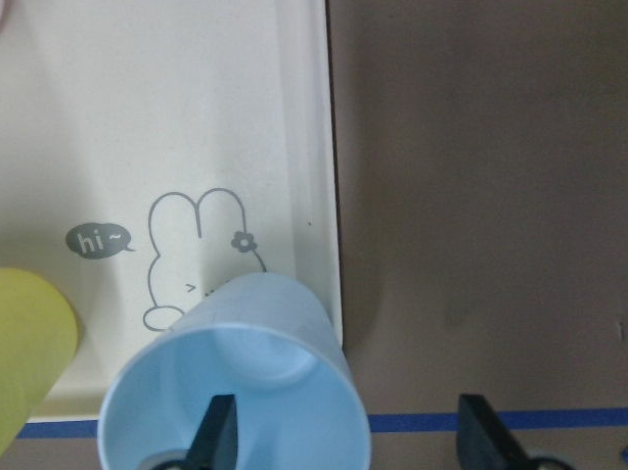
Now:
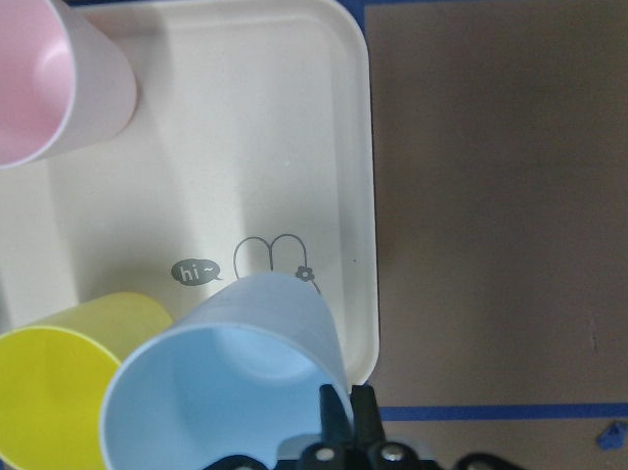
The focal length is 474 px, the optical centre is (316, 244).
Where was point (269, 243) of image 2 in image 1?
[195, 201]
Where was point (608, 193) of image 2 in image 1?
out of view
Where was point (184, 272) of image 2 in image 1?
[83, 240]
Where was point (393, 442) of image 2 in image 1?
on the gripper
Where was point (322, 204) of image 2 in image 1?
[265, 148]
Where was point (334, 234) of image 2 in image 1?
[282, 189]
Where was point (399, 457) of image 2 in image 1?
on the gripper
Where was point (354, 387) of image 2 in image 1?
on the gripper
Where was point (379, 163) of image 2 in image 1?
[341, 93]
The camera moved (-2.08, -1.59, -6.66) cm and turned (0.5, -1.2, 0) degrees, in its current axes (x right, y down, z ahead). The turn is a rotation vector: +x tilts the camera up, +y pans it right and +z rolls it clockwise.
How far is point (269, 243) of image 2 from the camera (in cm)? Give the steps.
Match in image 1: (195, 201)
Lens distortion: small
With the camera's turn undone = (195, 201) rotated by (-0.5, 1.2, 0) degrees = (206, 205)
Shift in x = 206 - 269 = -63 px
Pixels from centre = 206 - 316 = -110 px
Depth = (focal length * move right - pixels from centre * move ahead) / shift = (474 * (-2.08) - (-110) * (-6.66)) / (-63) = (-985.92 - 732.6) / (-63) = -1718.52 / (-63) = 27.3 cm
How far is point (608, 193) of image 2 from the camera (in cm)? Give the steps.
Match in image 1: out of view, so can't triangulate
Depth: about 26.0 cm
